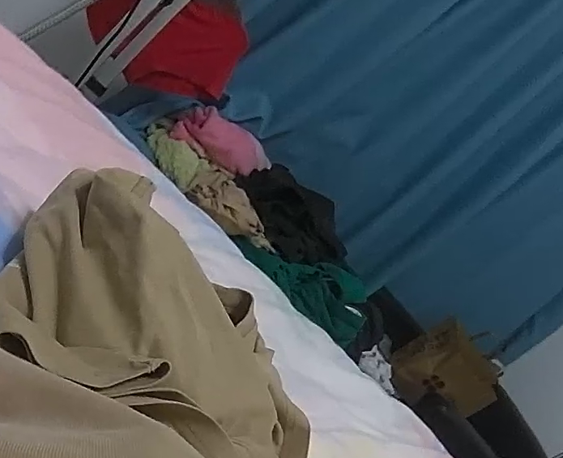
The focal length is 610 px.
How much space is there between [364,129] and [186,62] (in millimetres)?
683

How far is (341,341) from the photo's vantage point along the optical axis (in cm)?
139.8

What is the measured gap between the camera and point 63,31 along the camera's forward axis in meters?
1.555

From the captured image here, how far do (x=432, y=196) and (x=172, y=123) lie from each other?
919mm

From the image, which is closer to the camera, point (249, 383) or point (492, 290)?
point (249, 383)

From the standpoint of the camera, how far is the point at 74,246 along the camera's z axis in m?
0.318

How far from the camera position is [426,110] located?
1839 mm

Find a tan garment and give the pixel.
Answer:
[113,381]

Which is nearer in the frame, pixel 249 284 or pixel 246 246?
pixel 249 284

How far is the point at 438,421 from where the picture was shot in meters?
1.345

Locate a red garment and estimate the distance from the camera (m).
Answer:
[178, 32], 1.309 m

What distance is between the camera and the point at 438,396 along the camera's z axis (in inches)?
55.46

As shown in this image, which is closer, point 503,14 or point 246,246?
point 246,246

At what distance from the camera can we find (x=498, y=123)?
73.04 inches

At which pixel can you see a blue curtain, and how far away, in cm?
[494, 65], 179.6 cm

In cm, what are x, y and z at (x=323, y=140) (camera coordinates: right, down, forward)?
(13.1, -26.9, 182.9)

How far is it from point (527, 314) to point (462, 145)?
805 mm

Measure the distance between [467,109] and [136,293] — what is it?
1.751 meters

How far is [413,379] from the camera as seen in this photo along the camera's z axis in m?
1.923

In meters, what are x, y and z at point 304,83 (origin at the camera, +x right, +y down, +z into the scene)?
(0.076, -0.420, 1.727)
